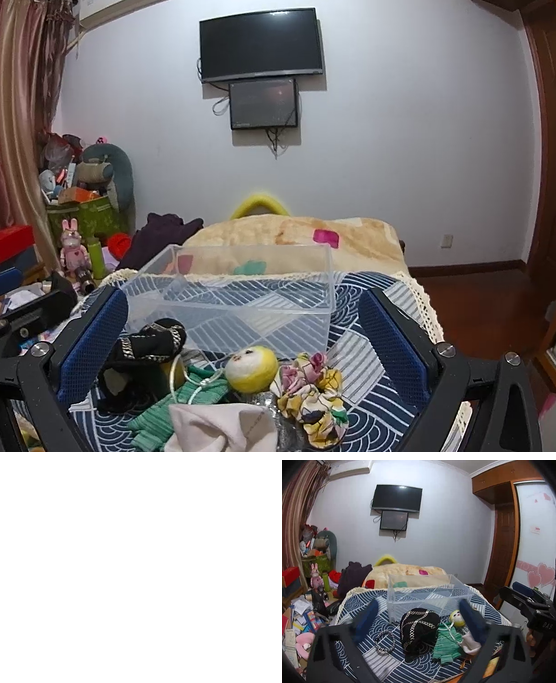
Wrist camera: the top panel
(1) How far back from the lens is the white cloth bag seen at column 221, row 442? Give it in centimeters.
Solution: Roughly 12.6 centimeters
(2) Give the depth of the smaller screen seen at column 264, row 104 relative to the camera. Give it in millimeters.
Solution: Roughly 1452 millimeters
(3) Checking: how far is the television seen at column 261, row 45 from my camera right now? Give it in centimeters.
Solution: Roughly 135.2 centimeters
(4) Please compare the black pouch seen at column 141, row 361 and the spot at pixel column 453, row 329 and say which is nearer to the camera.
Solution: The black pouch seen at column 141, row 361
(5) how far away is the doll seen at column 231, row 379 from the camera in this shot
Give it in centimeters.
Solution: Roughly 21.2 centimeters
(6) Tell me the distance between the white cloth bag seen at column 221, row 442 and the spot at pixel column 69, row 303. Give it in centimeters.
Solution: Roughly 12.3 centimeters
